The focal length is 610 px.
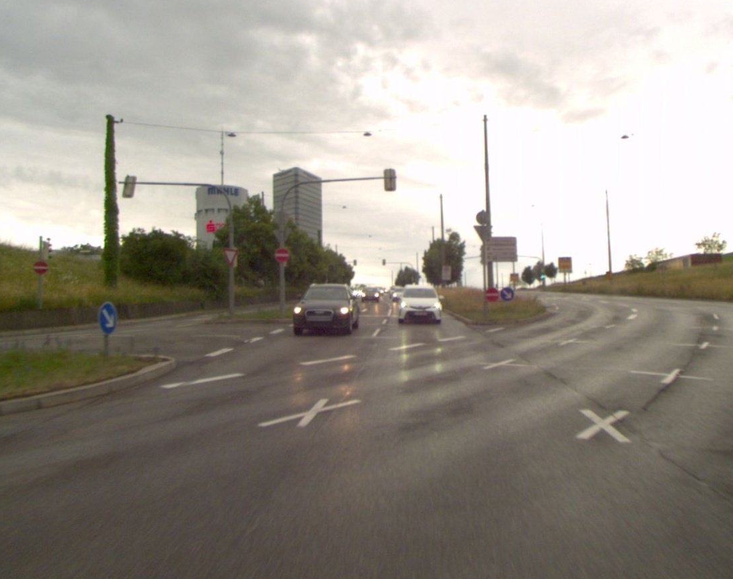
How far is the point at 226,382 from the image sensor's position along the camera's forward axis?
1093cm

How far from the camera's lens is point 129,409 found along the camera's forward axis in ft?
28.8

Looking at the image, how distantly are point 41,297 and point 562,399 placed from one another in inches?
974

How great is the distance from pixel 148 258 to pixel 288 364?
31123 mm

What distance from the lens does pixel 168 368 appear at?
38.1 ft

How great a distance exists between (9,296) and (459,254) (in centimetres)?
5747

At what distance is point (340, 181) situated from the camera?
2645 cm

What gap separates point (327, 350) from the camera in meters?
15.6

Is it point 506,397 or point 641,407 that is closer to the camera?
point 641,407

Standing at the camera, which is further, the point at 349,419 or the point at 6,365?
the point at 6,365

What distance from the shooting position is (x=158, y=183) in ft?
88.4

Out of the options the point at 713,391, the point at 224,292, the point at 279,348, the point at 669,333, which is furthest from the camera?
the point at 224,292

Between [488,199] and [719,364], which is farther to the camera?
[488,199]

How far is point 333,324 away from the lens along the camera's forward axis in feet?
60.2

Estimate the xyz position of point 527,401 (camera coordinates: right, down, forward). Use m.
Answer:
(2.50, 1.72, 9.17)

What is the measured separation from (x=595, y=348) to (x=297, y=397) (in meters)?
9.74

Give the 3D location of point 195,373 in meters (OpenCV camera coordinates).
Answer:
(-3.23, 1.62, 11.94)

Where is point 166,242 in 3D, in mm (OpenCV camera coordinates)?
(-12939, -3084, 40843)

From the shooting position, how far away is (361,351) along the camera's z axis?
15.2 meters

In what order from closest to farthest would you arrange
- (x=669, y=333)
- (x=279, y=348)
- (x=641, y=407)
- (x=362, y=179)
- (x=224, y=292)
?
(x=641, y=407)
(x=279, y=348)
(x=669, y=333)
(x=362, y=179)
(x=224, y=292)

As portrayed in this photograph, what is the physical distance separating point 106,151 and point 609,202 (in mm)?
53907

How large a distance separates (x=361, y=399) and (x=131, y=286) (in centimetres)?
3120

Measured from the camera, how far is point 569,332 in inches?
837
